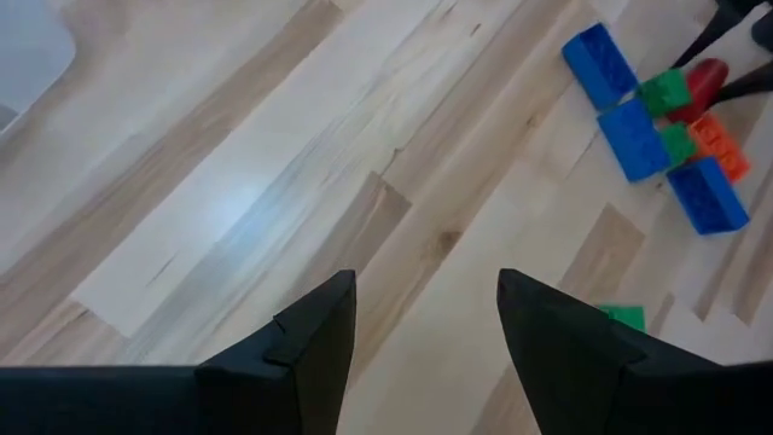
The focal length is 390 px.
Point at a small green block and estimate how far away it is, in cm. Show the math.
Pixel: (664, 92)
Edge pixels: (656, 76), (673, 109)
Size in pixels = √((673 − 656)² + (109 − 76)²) = 37 px
True size ≈ 3.3 cm
Depth = focal length × true size / size in pixels = 390 × 3.3 / 37 = 34.8 cm
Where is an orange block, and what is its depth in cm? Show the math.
Pixel: (718, 145)
Edge pixels: (693, 122), (740, 178)
Size in pixels = √((740 − 693)² + (178 − 122)²) = 73 px
True size ≈ 6.3 cm
Depth = focal length × true size / size in pixels = 390 × 6.3 / 73 = 33.7 cm
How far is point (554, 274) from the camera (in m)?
0.311
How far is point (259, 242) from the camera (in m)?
0.263
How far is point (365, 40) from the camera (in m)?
0.302
